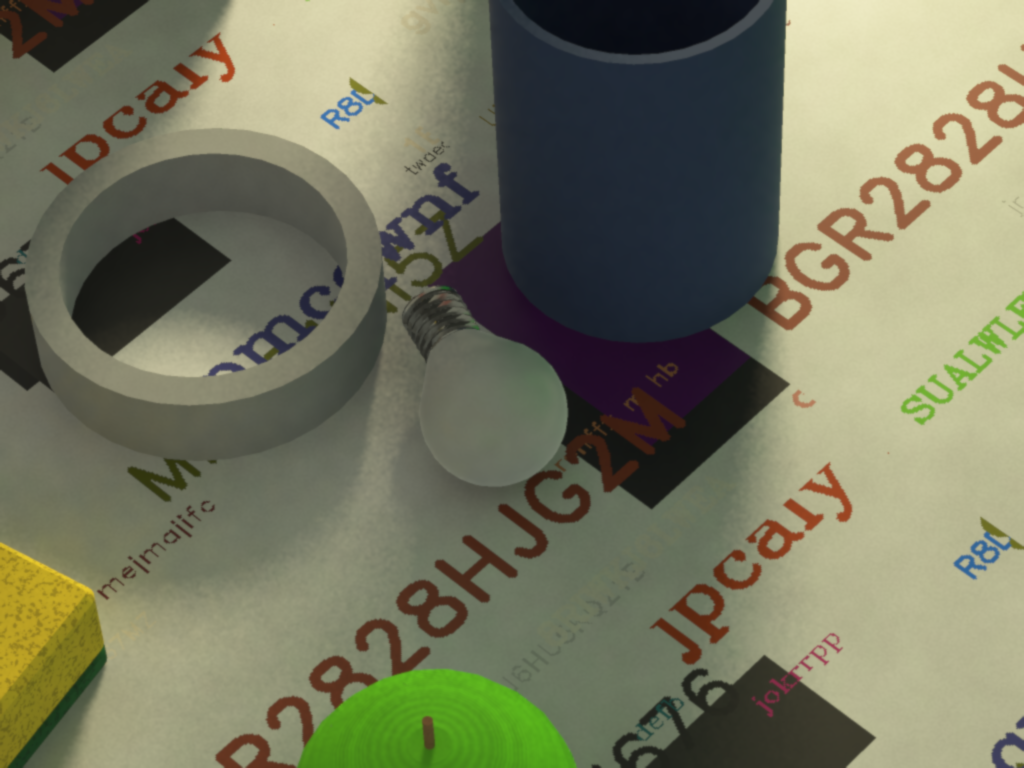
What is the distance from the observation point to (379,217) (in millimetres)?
1043

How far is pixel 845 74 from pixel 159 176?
0.639 ft

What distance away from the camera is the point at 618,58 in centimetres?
92.9

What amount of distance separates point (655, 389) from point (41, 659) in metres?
0.183

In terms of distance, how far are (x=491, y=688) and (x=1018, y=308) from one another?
0.702 feet

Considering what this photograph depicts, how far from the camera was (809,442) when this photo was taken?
0.992m

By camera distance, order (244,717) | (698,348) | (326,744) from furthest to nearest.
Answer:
(698,348)
(244,717)
(326,744)

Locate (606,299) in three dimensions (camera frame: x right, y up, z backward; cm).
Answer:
(2.5, 2.2, -100.1)

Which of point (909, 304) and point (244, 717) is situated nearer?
point (244, 717)

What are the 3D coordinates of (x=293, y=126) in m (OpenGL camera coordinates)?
(-0.061, 0.072, -1.065)

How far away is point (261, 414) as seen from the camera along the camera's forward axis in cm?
98.4

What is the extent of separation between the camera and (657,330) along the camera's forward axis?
39.77 inches

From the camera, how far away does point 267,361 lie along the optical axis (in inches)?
38.73

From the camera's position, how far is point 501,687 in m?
0.886

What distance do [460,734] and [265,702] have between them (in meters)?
0.096

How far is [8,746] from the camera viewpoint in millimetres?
926

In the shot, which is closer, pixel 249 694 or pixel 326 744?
pixel 326 744

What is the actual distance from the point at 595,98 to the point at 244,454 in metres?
0.138

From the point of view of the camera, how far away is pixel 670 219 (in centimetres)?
97.5

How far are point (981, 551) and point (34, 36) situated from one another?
31.5 cm

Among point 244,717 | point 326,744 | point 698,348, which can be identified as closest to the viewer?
point 326,744

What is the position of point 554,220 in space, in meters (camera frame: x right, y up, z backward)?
(0.011, 0.042, -0.986)
